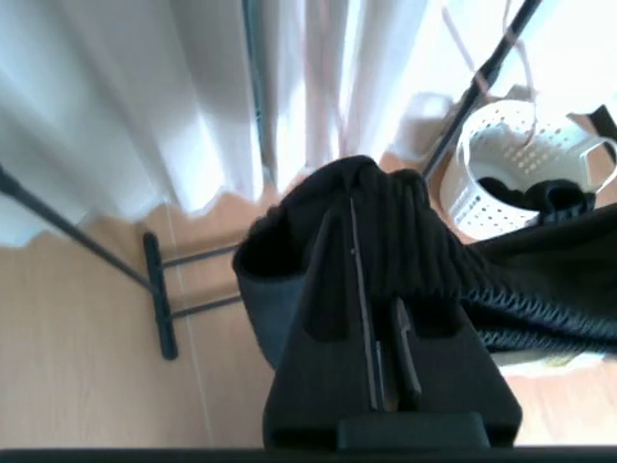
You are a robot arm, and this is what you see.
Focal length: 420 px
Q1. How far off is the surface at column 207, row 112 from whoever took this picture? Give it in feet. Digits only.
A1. 3.4

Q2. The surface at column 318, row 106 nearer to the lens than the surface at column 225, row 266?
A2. Yes.

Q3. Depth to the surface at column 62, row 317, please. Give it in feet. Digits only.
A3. 4.2

